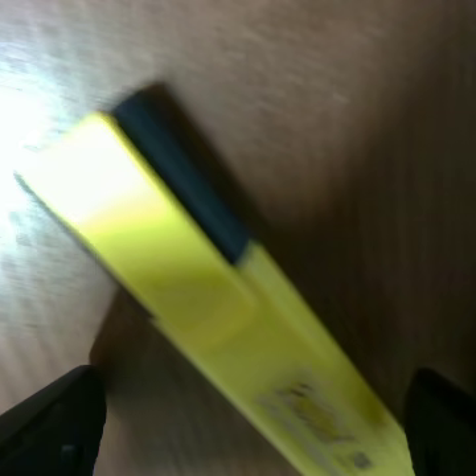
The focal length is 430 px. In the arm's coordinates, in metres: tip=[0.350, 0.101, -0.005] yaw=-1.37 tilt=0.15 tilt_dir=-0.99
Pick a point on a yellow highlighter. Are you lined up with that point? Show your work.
Yellow highlighter: pixel (114, 179)
Going straight down, the gripper lands at: (247, 390)
Error right in the image ≈ -0.021 m
Error up in the image ≈ 0.050 m
Image right, in the arm's axes = (cos(yaw), sin(yaw)) = (cos(-1.37), sin(-1.37)) = (0.199, -0.980)
Image up, in the arm's axes = (-sin(yaw), cos(yaw)) = (0.980, 0.199)
Move = error right · image right + error up · image up = -0.021 · (0.199, -0.980) + 0.050 · (0.980, 0.199) = (0.045, 0.031) m
New position = tip + move = (0.350, 0.101) + (0.045, 0.031) = (0.395, 0.132) m
Distance to move = √(0.045² + 0.031²) = 0.055 m
Lined up (within 0.02 m)? 0.055 ≥ 0.02, so no
